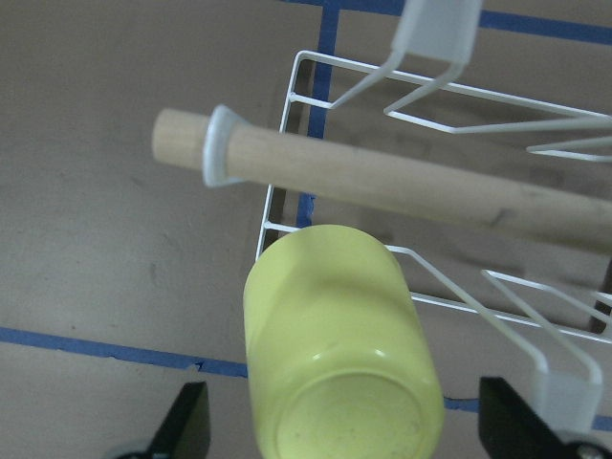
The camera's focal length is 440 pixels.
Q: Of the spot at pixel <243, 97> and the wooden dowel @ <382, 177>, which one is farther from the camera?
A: The spot at pixel <243, 97>, it's more distant.
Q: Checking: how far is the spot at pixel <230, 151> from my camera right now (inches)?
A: About 4.1in from the camera.
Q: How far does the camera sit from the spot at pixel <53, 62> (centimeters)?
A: About 27.5cm.
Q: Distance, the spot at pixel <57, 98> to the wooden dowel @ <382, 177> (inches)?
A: Best guess: 10.1in.
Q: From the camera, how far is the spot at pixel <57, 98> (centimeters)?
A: Close to 27.7cm.
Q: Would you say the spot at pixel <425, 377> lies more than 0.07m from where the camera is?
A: Yep.
